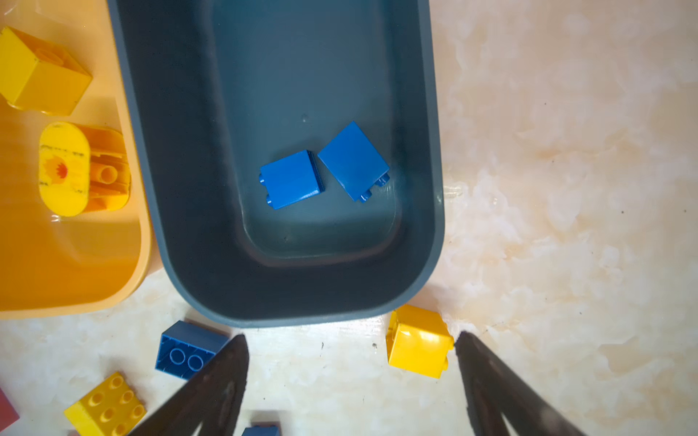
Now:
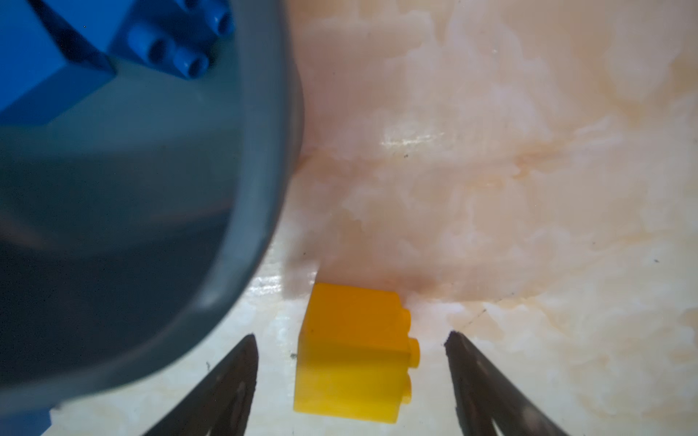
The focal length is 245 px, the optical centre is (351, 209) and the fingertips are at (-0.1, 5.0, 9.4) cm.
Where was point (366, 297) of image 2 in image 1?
[424, 312]
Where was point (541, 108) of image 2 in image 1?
[516, 228]
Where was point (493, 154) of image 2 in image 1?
[493, 247]
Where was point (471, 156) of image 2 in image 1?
[482, 246]
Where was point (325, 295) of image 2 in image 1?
[403, 308]
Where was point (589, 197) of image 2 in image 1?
[542, 273]
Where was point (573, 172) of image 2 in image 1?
[533, 260]
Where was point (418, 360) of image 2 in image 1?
[453, 345]
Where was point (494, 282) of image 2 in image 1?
[492, 314]
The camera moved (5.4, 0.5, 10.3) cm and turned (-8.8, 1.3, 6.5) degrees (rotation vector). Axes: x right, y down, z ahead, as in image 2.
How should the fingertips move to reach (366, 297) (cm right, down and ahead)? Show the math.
Same point in image 1: (424, 312)
Lens distortion: small
Without the rotation = (424, 312) rotated by (8.8, -1.3, -6.5) degrees = (423, 262)
Shift in x = 423 - 366 = 57 px
Pixels from centre = 423 - 351 = 72 px
Depth = (focal length * move right - pixels from centre * move ahead) / shift = (245 * 5.4 - 72 * 10.3) / 57 = (1323 - 741.6) / 57 = 581.4 / 57 = 10.2 cm
Right of the camera ≈ 0.6 cm
Down from the camera ≈ 3.4 cm
From the fingertips = (right, down, depth) - fingertips = (0.6, 3.4, 10.2) - (-0.1, 5.0, 9.4) = (0.7, -1.6, 0.8) cm
Between the fingers? maybe
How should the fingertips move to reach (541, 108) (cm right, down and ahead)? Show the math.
Same point in image 1: (516, 228)
Lens distortion: small, but non-square pixels can throw off triangulation
Depth ≈ 9.0 cm
Right of the camera ≈ 7.0 cm
Down from the camera ≈ -3.5 cm
From the fingertips = (right, down, depth) - fingertips = (7.0, -3.5, 9.0) - (-0.1, 5.0, 9.4) = (7.1, -8.5, -0.4) cm
Between the fingers? no
